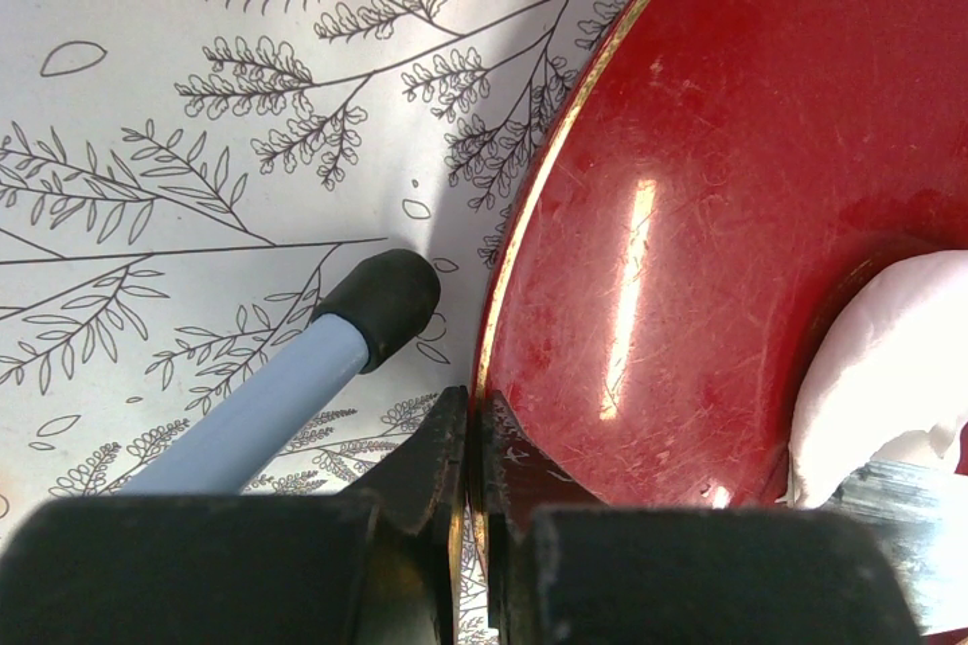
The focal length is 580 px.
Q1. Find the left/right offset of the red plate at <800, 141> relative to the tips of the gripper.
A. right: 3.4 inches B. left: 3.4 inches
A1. A.

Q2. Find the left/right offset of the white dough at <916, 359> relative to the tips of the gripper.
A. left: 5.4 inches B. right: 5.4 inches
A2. B.

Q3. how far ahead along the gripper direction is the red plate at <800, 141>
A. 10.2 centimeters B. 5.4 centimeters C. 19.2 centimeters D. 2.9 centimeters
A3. B.

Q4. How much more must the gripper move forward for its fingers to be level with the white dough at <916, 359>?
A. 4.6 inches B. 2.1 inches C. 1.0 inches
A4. C.

